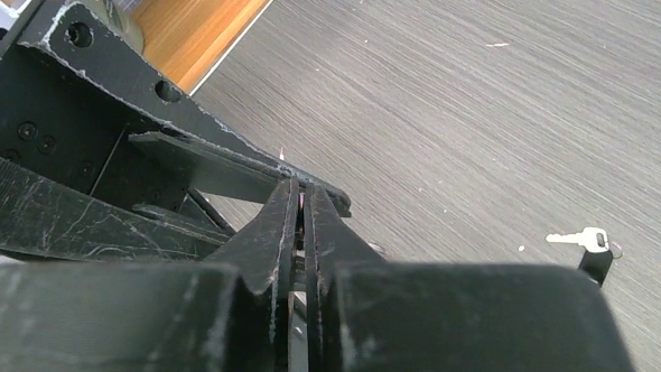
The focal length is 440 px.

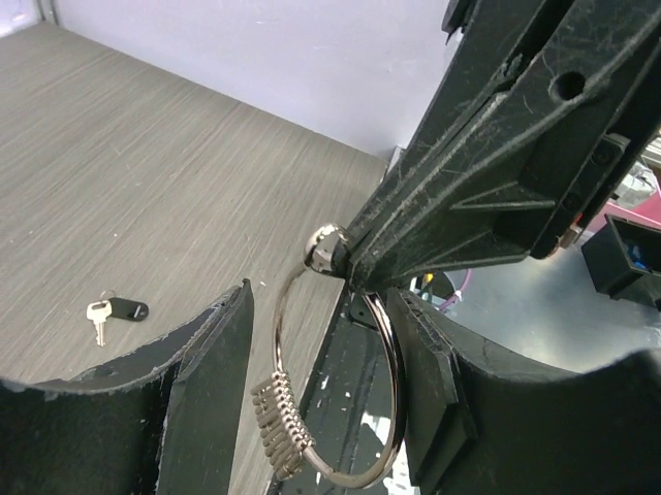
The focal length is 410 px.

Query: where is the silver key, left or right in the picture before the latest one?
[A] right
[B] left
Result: [A] right
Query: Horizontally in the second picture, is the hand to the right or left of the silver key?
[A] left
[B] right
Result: [B] right
